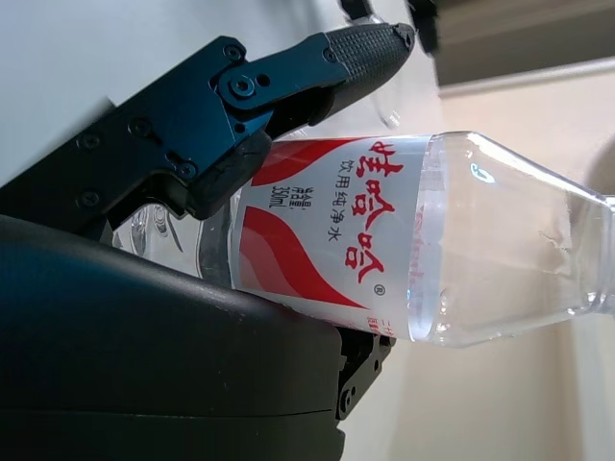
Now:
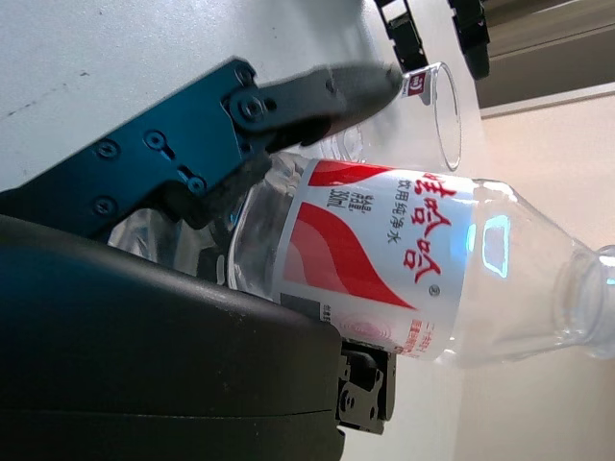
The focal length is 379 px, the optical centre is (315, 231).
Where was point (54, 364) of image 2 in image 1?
on the gripper
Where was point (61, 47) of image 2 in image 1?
out of view
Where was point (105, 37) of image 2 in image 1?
out of view
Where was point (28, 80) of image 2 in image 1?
out of view
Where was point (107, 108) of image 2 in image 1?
[18, 51]
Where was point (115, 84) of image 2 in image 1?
[28, 28]
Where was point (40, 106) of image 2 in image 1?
out of view
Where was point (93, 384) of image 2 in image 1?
on the gripper
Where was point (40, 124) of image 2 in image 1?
out of view
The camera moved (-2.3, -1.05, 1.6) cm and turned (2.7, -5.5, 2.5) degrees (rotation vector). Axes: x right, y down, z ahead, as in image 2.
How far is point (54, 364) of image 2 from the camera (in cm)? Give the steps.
In image 1: it moves with the camera, so can't triangulate
Depth ~ 4.6 cm
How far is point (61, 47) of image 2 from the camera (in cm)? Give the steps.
In image 1: out of view, so can't triangulate
Depth ~ 12.4 cm
